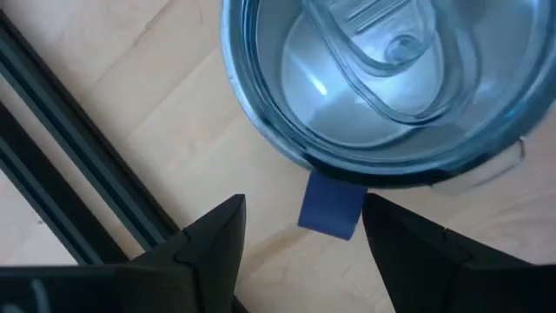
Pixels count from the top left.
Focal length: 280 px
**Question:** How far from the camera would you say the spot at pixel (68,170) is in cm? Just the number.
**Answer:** 22.0

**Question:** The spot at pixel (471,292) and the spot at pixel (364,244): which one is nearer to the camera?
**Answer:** spot at pixel (471,292)

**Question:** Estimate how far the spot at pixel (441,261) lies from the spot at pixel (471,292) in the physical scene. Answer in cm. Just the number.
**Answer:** 0.9

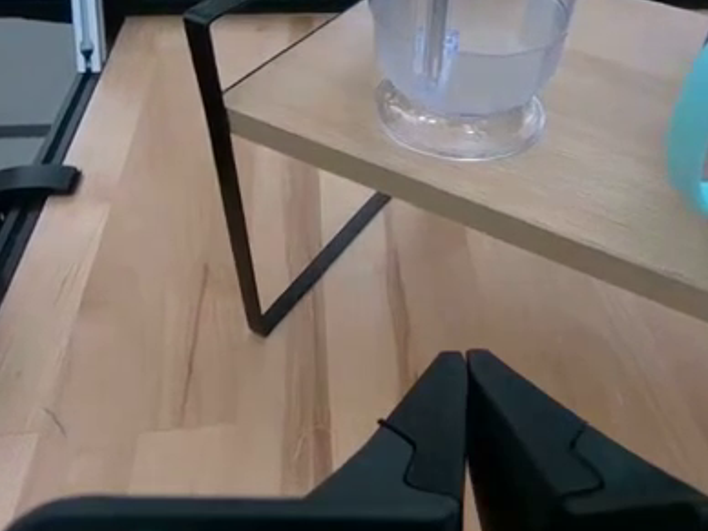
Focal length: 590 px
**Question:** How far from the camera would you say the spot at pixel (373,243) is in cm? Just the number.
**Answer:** 38.5

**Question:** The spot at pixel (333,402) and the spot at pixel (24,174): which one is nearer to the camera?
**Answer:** spot at pixel (333,402)

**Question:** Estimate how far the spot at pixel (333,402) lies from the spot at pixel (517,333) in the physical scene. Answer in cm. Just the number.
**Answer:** 11.2

